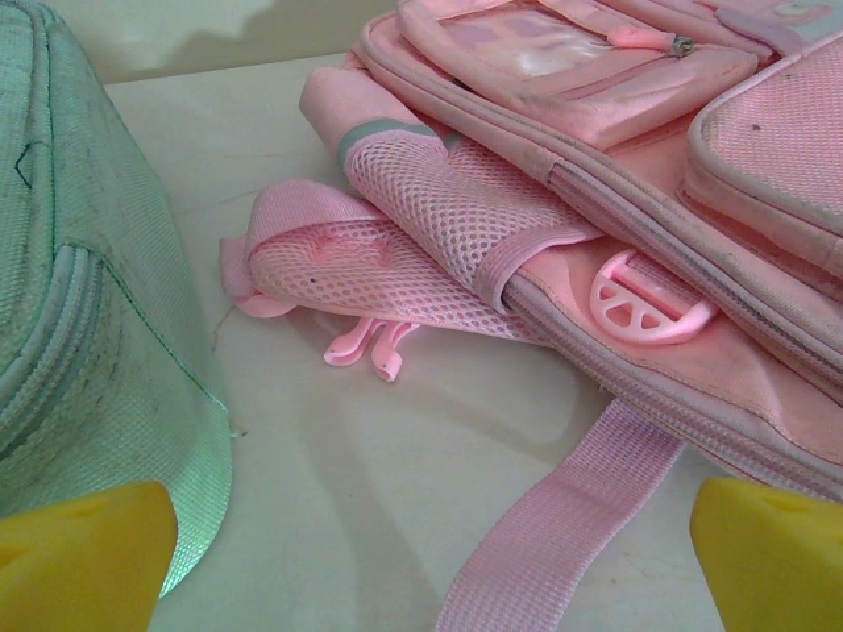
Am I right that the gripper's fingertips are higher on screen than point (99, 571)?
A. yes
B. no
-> A.
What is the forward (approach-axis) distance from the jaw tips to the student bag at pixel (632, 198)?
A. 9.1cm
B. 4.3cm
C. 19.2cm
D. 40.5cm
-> A.
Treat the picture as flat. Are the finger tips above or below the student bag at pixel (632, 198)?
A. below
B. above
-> A.
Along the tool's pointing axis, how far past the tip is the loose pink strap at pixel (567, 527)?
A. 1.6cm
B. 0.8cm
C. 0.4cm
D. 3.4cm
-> D.
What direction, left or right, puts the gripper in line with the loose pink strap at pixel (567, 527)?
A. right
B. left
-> A.
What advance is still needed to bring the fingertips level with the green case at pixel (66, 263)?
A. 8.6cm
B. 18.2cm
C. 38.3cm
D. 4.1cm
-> D.
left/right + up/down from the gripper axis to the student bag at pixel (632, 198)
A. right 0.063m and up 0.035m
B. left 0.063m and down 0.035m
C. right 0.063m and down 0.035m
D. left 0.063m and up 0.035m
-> A.
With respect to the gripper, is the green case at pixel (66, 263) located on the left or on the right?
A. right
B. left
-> B.
